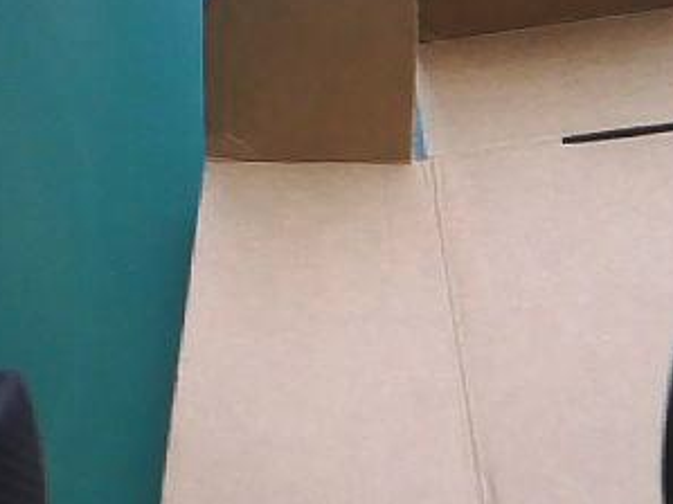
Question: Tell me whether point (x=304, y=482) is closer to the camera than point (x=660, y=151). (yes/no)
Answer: yes

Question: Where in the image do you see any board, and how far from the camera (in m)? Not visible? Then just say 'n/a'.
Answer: (x=525, y=336), 0.40m

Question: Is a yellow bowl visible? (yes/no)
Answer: no

